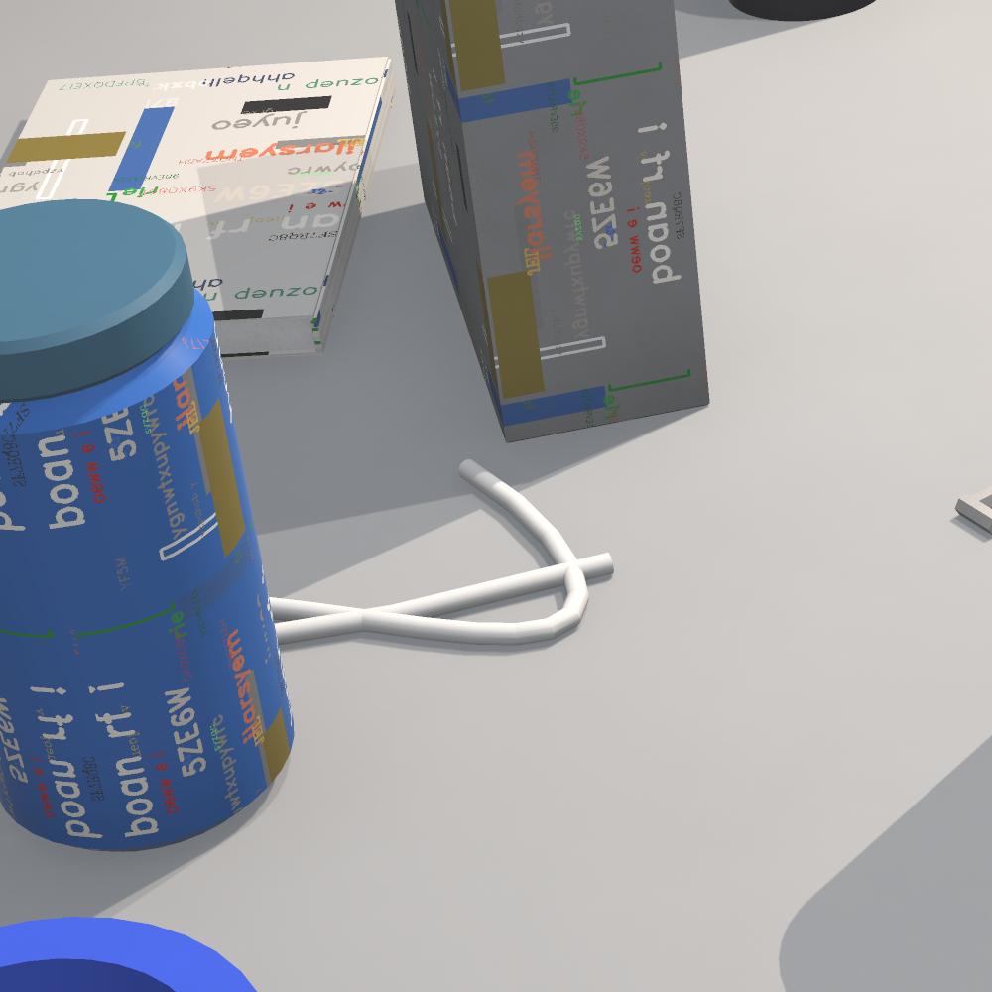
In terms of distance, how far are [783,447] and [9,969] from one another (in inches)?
11.85

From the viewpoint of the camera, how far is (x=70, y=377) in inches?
23.95

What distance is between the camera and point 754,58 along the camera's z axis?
1.011m

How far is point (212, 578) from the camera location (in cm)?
65.0

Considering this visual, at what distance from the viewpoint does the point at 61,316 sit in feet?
2.001

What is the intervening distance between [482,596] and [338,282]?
0.610 feet

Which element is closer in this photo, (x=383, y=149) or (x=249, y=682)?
(x=249, y=682)

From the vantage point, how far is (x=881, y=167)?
0.930 metres

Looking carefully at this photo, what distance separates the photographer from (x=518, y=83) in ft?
2.480

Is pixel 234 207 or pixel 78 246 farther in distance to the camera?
pixel 234 207

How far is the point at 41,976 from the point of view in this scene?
582mm

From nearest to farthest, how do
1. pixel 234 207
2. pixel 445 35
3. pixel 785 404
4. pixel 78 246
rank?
pixel 78 246
pixel 445 35
pixel 785 404
pixel 234 207

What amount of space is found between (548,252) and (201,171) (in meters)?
0.209

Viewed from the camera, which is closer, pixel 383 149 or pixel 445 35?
pixel 445 35

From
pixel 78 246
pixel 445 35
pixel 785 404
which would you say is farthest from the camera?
pixel 785 404

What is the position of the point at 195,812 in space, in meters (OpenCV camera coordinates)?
(-0.071, 0.075, 0.673)

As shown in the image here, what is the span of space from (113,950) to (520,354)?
0.270m

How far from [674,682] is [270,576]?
4.89 inches

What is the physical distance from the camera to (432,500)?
79.5cm

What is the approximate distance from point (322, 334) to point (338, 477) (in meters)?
0.075

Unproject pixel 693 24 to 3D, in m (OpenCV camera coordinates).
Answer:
(0.072, -0.172, 1.041)

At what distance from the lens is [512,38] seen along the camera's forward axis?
749mm

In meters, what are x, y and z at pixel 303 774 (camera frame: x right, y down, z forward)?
(-0.047, 0.068, 0.699)
